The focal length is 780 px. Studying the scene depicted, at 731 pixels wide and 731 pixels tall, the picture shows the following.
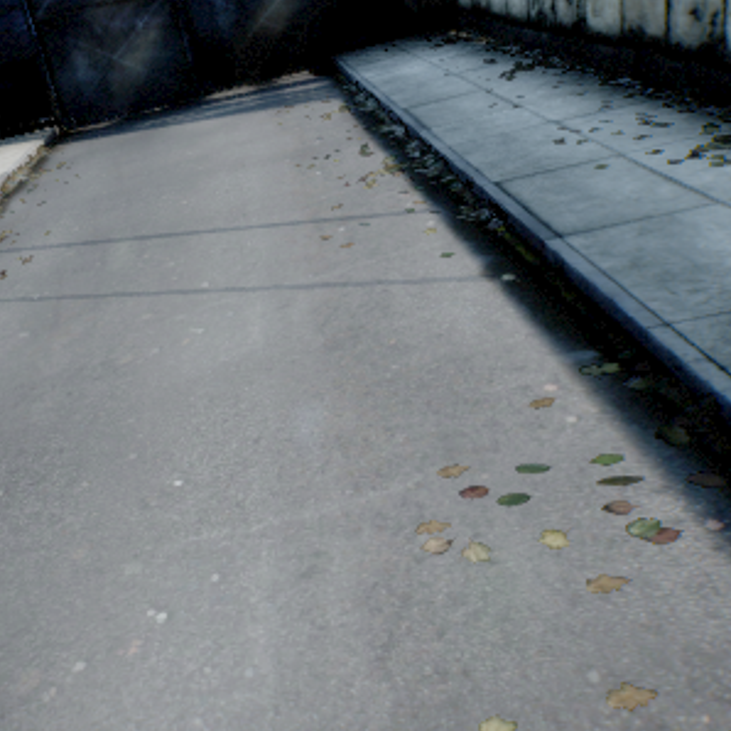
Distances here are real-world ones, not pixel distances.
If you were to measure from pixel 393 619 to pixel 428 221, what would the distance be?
18.4 feet

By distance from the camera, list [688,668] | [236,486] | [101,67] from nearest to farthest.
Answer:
[688,668] → [236,486] → [101,67]

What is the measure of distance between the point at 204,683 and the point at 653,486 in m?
2.60

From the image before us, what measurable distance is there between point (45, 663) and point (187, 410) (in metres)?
2.42

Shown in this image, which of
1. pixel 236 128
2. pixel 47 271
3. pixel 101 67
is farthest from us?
pixel 101 67

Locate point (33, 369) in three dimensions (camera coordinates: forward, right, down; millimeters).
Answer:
(7115, -3218, 31)

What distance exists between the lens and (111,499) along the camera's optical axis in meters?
5.15

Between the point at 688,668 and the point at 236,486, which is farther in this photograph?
the point at 236,486

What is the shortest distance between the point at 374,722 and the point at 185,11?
19.6m

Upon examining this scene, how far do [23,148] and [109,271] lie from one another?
34.9 feet

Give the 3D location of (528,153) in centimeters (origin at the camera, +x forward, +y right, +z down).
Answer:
(974, 182, -253)

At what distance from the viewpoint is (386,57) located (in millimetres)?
18322

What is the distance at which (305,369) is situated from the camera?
6360 mm

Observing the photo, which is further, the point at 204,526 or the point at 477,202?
the point at 477,202

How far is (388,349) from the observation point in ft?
21.2

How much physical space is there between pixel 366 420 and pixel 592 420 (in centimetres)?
140

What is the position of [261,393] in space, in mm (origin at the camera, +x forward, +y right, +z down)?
(6115, -848, 207)

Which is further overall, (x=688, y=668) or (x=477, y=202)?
(x=477, y=202)

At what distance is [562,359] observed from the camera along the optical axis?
5960mm

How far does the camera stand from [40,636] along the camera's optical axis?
13.6 ft

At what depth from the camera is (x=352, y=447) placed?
534 centimetres

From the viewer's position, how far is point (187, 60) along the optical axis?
19868 millimetres

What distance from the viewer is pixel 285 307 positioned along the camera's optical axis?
746cm
